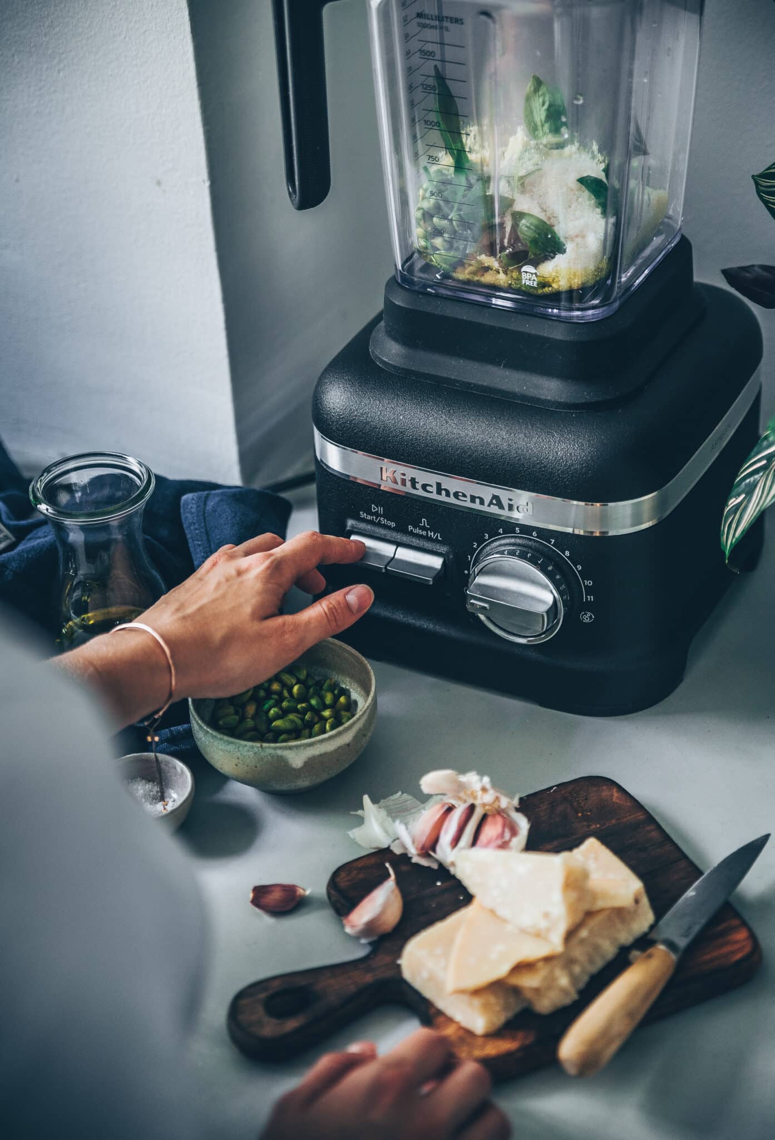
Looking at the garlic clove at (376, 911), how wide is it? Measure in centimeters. 2.0 centimeters.
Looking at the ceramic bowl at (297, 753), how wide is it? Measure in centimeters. 8.7 centimeters.
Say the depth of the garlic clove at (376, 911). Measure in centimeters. 81.0 centimeters.
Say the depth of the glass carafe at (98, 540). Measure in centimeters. 90.7 centimeters.
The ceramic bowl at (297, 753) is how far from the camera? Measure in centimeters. 85.1 centimeters.
